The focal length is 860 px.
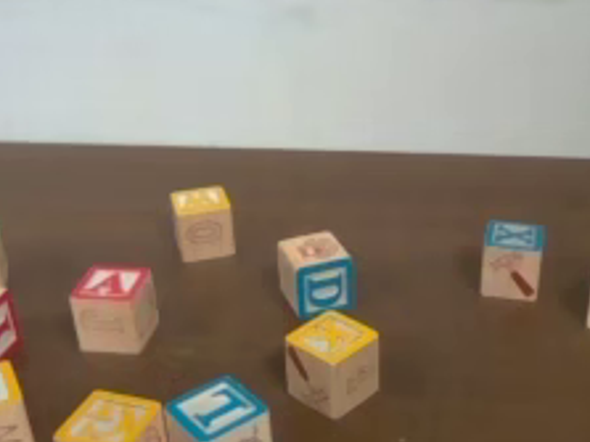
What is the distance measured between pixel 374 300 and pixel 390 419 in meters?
0.10

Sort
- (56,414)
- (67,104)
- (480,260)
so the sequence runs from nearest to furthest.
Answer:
(56,414) → (480,260) → (67,104)

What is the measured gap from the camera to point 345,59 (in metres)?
0.61

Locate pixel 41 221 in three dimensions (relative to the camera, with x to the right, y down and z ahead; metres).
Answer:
(-0.156, 0.001, 0.559)

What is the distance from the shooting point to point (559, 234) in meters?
0.52

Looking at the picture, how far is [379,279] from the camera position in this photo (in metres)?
0.48

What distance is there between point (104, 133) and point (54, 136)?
0.127 ft

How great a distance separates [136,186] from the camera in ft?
1.96

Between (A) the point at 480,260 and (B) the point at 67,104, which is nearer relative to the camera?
(A) the point at 480,260

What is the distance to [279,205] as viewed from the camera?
1.856 ft

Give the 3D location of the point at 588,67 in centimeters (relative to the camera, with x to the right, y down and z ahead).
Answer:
(20.8, -10.9, 59.1)

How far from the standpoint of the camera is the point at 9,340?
427mm

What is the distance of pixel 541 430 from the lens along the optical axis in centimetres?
36.1

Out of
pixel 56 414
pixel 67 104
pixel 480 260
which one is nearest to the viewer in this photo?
pixel 56 414

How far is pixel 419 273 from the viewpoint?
48.2cm

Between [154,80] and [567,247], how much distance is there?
1.049 ft

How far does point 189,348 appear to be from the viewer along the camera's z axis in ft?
1.41

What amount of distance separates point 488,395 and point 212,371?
0.425 feet

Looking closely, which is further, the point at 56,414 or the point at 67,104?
the point at 67,104

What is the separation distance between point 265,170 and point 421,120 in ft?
0.39

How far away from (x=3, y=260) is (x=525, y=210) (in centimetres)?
31.4

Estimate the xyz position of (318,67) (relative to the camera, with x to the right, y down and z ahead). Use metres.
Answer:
(0.019, -0.109, 0.619)
